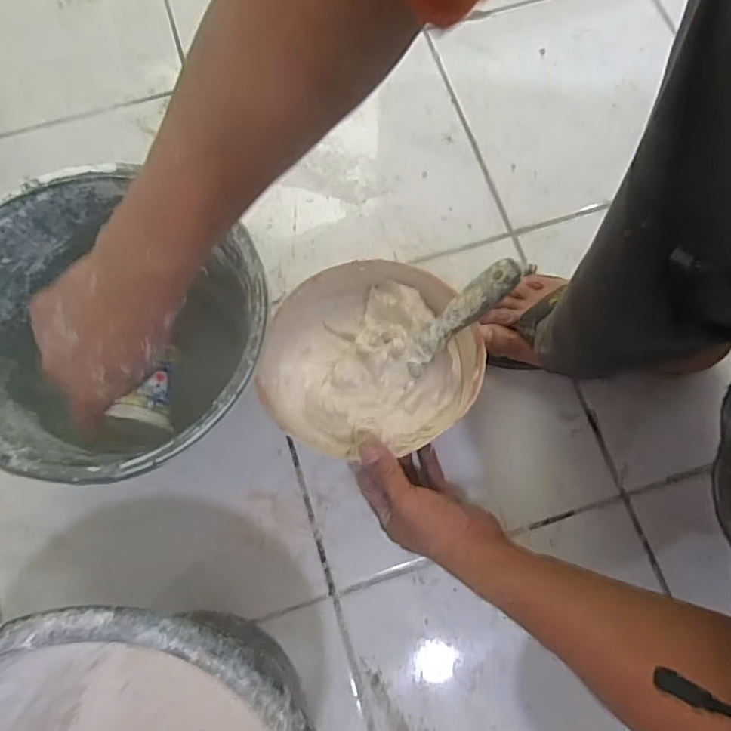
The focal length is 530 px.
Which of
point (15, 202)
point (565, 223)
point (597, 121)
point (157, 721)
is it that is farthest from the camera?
point (597, 121)

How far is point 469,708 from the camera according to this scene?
1.549 feet

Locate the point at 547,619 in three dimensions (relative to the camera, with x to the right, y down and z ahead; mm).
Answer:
(111, 155, 325)

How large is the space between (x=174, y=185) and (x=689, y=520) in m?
0.53

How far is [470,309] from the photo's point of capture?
0.48 metres

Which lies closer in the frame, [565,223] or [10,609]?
[10,609]

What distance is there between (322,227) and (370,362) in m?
0.18

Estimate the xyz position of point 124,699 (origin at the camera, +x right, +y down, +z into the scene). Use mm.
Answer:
(-210, 291, 464)

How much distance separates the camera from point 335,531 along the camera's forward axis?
51.8cm

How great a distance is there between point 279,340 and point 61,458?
22.5cm

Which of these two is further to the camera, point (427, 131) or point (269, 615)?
point (427, 131)

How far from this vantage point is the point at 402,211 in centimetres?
60.9

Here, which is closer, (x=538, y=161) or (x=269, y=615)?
(x=269, y=615)

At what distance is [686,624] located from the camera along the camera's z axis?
0.29 meters

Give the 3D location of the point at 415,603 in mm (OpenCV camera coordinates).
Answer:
(47, 224, 500)

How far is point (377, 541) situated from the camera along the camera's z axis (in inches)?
20.34

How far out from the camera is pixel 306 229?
0.60 metres

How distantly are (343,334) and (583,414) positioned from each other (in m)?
0.26

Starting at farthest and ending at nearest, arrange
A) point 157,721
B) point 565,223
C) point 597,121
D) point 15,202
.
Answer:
point 597,121, point 565,223, point 157,721, point 15,202

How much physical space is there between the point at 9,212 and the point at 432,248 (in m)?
0.40

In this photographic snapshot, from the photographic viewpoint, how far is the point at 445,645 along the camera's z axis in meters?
0.49

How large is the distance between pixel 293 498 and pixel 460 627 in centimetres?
19.6

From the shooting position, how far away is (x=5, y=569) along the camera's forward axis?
0.50 meters
